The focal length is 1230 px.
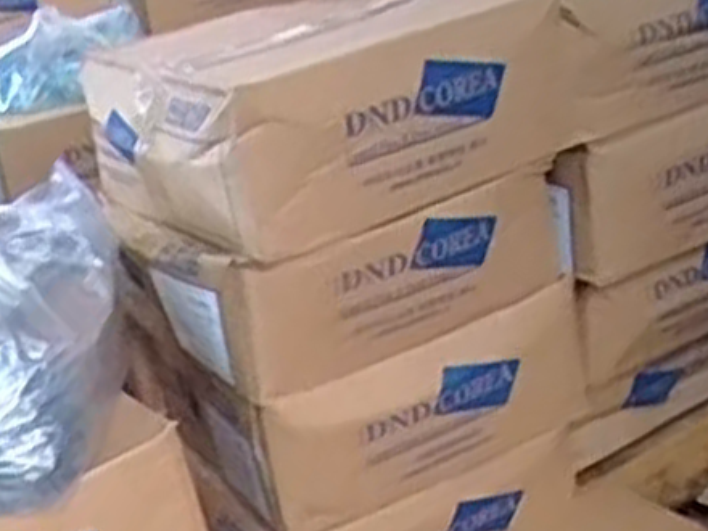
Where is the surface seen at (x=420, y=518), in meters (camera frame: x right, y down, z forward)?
(0.057, 0.216, 1.055)

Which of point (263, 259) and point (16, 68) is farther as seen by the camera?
point (16, 68)

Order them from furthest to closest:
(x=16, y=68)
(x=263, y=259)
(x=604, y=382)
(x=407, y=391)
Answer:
(x=16, y=68) → (x=604, y=382) → (x=407, y=391) → (x=263, y=259)

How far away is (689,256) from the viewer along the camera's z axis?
118.3 centimetres

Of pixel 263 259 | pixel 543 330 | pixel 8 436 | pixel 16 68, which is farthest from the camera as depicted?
pixel 16 68

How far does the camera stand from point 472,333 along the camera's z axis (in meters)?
1.037

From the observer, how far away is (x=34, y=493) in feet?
2.737

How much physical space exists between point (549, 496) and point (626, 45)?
412 mm

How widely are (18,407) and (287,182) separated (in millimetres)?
247

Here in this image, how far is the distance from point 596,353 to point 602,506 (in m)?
0.144

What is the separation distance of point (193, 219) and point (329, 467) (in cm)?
22.8

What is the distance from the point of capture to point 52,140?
1.401 metres

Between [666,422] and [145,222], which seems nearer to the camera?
[145,222]

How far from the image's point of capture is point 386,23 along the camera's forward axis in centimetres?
111.2

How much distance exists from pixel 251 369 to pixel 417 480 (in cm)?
18.9

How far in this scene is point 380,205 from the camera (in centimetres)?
93.6

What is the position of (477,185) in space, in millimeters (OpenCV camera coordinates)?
(100, -65, 1001)

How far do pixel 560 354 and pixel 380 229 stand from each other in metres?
0.280

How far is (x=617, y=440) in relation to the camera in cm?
125.9

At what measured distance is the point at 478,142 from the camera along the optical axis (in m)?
0.989

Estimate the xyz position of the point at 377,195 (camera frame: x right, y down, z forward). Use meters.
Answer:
(0.018, -0.053, 0.932)

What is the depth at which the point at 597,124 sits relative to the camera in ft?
3.543

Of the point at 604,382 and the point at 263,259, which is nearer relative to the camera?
the point at 263,259
